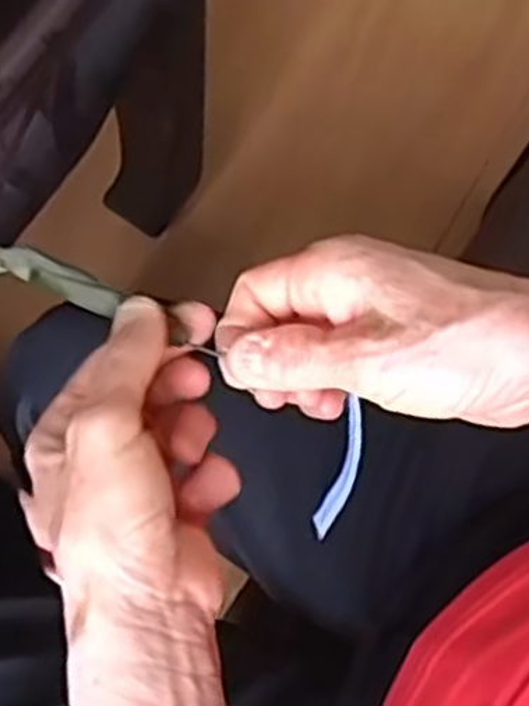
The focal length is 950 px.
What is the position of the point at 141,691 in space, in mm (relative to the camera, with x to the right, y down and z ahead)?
(-38, 104, 282)

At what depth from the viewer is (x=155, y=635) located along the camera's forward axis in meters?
0.291

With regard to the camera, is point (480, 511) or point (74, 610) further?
point (480, 511)

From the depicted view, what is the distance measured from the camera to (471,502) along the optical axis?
0.444 metres

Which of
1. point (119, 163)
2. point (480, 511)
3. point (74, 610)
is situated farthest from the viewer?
point (119, 163)

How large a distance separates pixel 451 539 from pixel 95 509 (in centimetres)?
21.4

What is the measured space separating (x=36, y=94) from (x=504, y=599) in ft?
1.412

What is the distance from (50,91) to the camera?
627 mm

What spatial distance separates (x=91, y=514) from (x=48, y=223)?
2.414 feet

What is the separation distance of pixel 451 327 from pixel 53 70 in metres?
0.407

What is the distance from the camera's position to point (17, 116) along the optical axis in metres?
0.613

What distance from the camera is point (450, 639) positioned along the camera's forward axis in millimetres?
374

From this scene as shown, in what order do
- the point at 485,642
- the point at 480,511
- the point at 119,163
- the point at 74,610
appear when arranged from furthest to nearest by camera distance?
the point at 119,163, the point at 480,511, the point at 485,642, the point at 74,610

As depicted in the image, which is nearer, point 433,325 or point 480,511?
point 433,325

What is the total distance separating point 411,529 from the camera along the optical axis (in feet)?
1.482

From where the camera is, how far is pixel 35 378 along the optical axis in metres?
0.547

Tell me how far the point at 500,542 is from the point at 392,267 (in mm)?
184

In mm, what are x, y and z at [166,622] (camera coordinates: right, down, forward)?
(-31, 86, 296)

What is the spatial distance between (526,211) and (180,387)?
2.113ft

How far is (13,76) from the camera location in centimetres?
58.8

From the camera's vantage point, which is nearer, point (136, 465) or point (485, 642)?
point (136, 465)

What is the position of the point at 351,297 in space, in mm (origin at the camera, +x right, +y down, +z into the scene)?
(29, -18, 331)

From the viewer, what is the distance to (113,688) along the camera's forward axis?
0.918 ft
